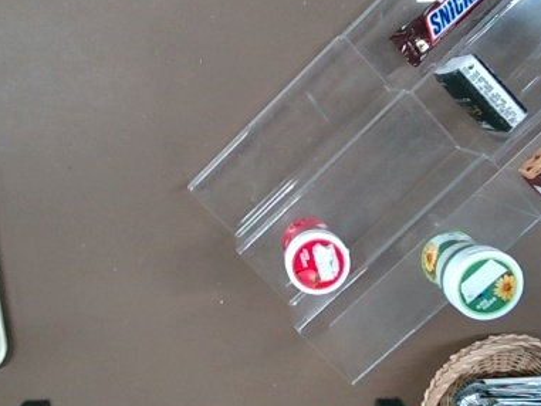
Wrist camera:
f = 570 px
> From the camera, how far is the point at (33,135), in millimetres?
609 millimetres.
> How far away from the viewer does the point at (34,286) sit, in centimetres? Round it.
64 centimetres.
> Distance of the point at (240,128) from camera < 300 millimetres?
No.
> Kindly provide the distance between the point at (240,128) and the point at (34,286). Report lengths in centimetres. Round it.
30 centimetres.
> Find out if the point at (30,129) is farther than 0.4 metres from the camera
Yes.
